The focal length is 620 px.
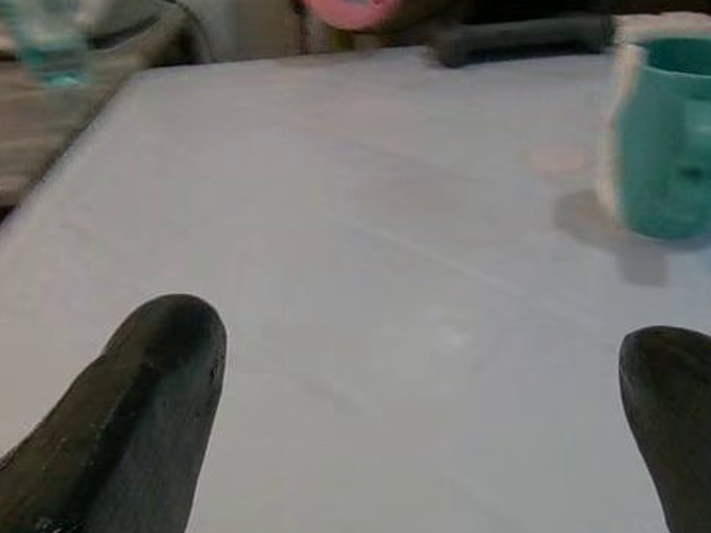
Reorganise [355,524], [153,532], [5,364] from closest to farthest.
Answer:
[153,532] < [355,524] < [5,364]

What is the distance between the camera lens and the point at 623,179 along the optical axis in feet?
1.029

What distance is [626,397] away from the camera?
3.85 inches

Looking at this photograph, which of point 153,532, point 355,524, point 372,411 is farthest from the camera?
point 372,411

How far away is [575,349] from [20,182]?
16.43 inches

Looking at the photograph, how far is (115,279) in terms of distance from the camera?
0.343m

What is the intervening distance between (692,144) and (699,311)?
0.256 ft

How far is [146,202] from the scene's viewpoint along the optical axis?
426mm

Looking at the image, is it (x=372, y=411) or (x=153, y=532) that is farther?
(x=372, y=411)

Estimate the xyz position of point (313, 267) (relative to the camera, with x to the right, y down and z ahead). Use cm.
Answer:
(-2.2, 0.1, 33.6)

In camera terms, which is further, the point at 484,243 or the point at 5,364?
the point at 484,243

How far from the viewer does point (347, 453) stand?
0.732 feet

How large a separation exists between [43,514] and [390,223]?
0.323 meters

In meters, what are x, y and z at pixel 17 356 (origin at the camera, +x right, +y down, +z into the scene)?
(-0.157, 0.042, 0.289)

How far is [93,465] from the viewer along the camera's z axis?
0.201 feet

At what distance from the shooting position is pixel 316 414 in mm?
241

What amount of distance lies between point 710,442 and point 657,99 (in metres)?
0.252

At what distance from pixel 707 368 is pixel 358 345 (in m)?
0.204

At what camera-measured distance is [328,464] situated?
219mm

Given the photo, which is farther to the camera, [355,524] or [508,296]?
[508,296]

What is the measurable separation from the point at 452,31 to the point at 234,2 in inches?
20.57

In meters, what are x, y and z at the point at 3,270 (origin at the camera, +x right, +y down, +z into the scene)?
(-0.202, 0.003, 0.361)

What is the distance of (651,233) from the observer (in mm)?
314
